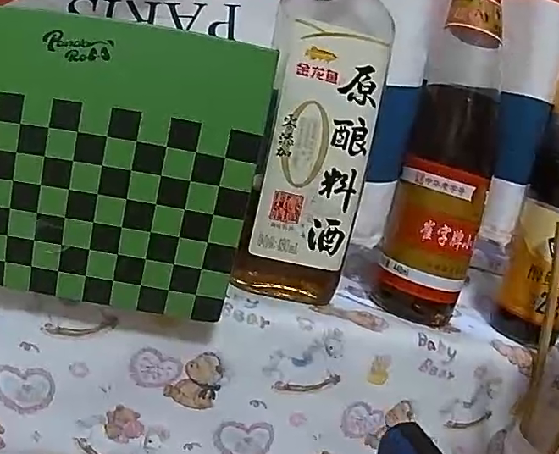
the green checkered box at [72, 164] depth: 21.5 centimetres
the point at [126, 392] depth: 26.8 centimetres
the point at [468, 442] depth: 33.7 centimetres
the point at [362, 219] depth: 35.6 centimetres
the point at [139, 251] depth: 23.2 centimetres
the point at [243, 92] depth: 22.5 centimetres
